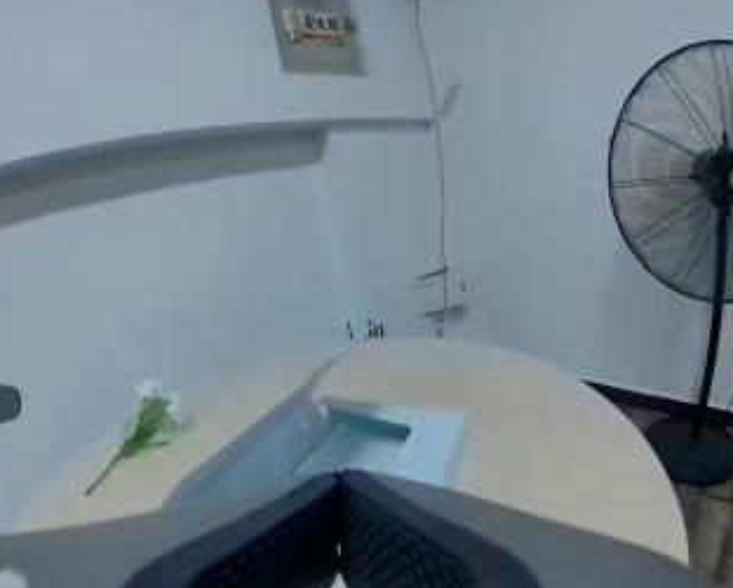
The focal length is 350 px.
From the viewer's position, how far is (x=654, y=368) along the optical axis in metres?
1.308

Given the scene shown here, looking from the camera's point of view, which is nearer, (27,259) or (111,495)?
(111,495)

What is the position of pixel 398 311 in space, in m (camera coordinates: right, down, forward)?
(0.153, 0.084, 1.707)

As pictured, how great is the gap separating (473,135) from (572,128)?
19.14 inches

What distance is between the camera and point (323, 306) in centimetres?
156.0

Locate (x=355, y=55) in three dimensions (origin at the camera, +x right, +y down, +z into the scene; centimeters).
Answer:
(-3.6, -105.7, 141.4)

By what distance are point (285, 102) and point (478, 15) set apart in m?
1.035

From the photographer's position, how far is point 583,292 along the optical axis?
58.39 inches

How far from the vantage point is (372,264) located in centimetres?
159.9

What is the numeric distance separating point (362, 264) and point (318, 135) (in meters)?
0.600

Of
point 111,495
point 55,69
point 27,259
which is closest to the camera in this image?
point 111,495

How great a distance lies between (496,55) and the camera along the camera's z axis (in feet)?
4.666

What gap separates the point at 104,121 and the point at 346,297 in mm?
1173

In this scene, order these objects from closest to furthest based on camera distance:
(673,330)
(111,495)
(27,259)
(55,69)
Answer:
(111,495) → (55,69) → (27,259) → (673,330)

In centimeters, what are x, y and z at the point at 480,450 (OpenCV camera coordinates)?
(15.5, 20.9, 44.6)

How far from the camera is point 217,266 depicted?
125.9 centimetres

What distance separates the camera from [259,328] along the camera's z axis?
138.1 cm

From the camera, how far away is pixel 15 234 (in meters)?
0.816

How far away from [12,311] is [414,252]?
5.402 feet

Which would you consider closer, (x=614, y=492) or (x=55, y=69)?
(x=614, y=492)

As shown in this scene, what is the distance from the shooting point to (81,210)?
37.26 inches

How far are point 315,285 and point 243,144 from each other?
655mm

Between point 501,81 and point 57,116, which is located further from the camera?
point 501,81
